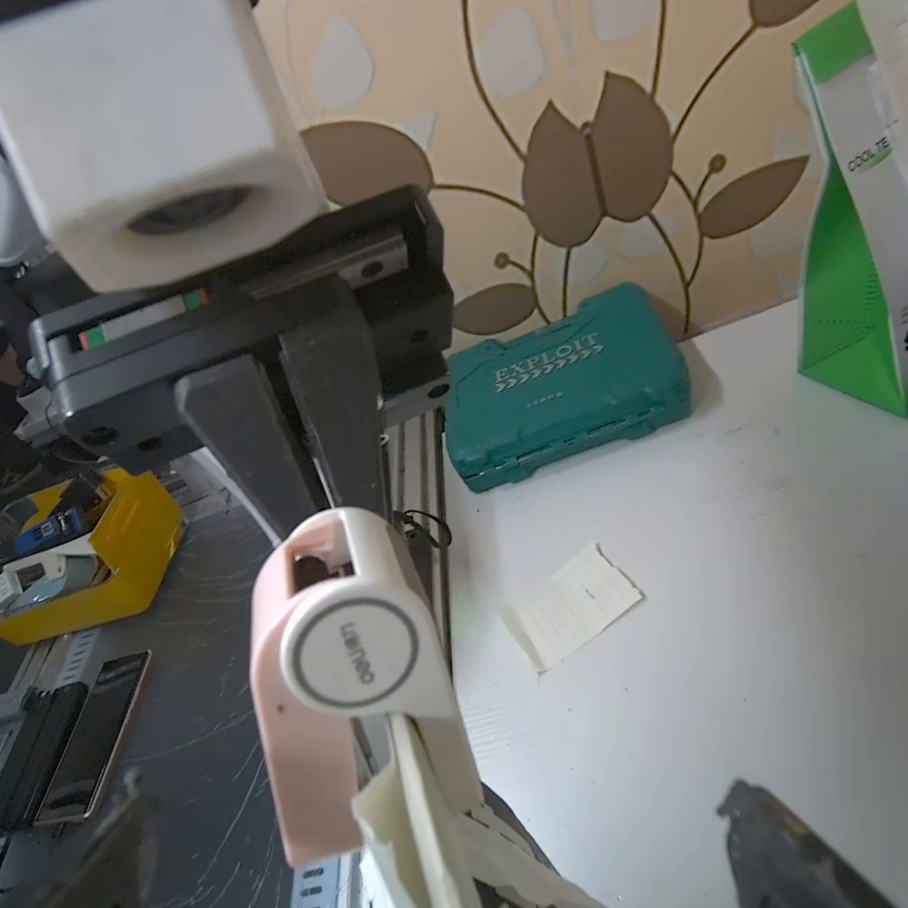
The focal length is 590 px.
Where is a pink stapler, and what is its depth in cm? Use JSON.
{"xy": [347, 653], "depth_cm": 9.8}
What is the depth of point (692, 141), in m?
0.58
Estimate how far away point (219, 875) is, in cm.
47.7
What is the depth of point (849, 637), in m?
0.40
